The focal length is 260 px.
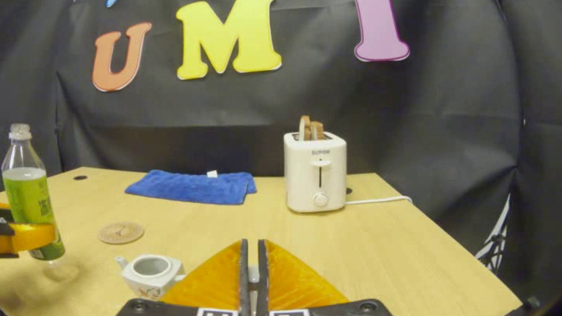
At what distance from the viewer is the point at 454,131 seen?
66.1 cm

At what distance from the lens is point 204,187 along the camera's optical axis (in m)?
0.672

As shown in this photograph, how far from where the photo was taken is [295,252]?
380mm

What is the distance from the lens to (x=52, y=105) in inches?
38.50

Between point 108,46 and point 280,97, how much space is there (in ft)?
2.870

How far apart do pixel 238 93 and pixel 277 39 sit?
229 mm

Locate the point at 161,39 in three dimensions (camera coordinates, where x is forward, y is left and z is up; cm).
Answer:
(81.3, 44.4, 51.6)

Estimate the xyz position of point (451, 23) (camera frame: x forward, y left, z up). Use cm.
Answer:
(56.3, -54.7, 45.5)

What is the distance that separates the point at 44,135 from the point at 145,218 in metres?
1.117

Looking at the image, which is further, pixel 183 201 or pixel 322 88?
pixel 322 88

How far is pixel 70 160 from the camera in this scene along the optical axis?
1.053 m

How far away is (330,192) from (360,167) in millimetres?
319

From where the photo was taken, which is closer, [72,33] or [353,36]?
[353,36]

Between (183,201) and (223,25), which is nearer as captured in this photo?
(183,201)

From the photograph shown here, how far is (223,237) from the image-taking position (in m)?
0.433

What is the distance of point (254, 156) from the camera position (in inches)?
32.29

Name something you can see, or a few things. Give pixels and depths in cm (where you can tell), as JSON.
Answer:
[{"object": "folded blue cloth", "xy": [192, 187], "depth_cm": 67.3}, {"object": "worktop", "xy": [380, 251], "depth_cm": 36.1}, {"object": "white toaster", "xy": [314, 170], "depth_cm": 51.6}, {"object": "teapot", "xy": [151, 273]}, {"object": "bottle", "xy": [29, 192]}, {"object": "round coaster", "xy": [121, 231], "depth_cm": 40.0}]

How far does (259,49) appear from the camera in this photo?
2.407 feet
